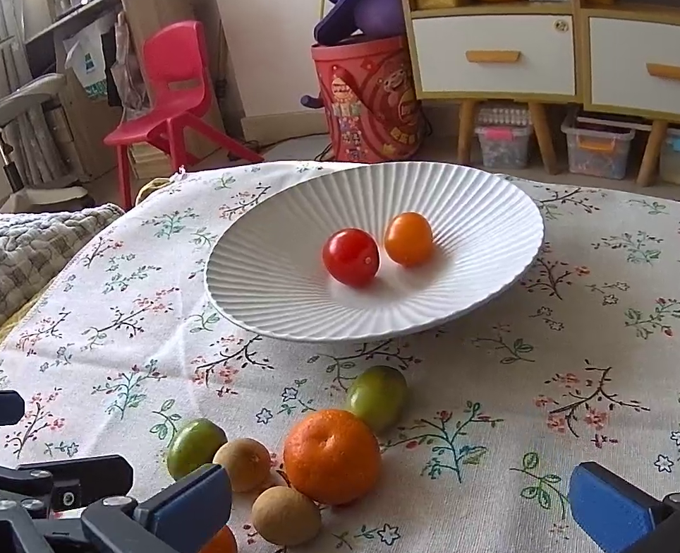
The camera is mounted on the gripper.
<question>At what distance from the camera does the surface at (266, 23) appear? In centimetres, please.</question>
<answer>Around 155.3 cm.</answer>
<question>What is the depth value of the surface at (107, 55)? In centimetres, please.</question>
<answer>Around 151.3 cm.</answer>
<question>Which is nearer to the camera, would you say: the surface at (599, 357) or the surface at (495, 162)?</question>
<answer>The surface at (599, 357).</answer>
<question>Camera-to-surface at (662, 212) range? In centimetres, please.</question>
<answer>Around 36.5 cm.</answer>
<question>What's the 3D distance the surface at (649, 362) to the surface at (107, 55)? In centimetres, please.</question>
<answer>Around 176.7 cm.</answer>
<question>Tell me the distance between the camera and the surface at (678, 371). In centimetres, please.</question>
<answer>Around 22.9 cm.</answer>
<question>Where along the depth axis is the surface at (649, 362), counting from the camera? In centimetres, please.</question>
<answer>Around 23.9 cm.</answer>
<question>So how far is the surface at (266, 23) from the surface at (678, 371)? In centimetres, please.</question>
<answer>Around 163.8 cm.</answer>
